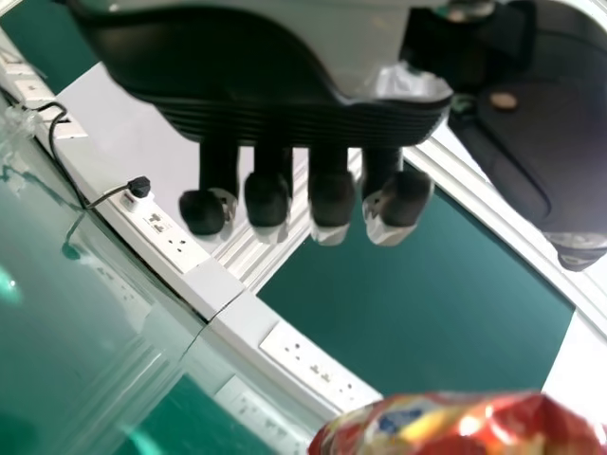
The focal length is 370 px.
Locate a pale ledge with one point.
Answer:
[229,285]

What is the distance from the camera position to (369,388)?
656 millimetres

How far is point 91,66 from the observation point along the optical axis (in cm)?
72.4
